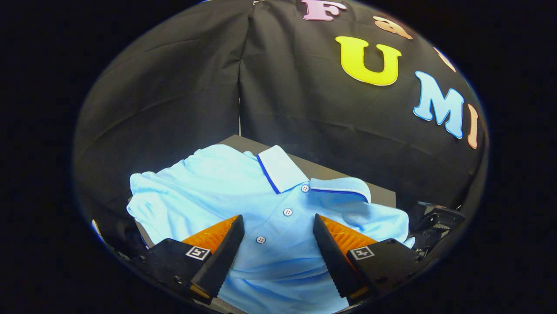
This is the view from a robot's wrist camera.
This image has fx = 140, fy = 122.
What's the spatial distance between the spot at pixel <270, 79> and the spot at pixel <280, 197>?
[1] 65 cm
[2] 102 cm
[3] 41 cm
[1]

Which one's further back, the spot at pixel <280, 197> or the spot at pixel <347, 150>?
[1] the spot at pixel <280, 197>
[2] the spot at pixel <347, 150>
[2]

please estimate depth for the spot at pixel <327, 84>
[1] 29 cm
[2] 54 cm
[2]

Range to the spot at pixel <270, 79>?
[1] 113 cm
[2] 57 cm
[2]

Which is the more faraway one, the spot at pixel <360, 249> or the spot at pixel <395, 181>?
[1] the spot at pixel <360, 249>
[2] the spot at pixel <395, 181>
[2]

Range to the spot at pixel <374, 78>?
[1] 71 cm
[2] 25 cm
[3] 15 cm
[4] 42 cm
[4]

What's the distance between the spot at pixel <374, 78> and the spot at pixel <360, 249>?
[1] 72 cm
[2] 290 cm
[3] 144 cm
[1]

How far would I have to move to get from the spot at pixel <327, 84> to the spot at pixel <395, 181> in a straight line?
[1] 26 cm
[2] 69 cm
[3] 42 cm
[2]

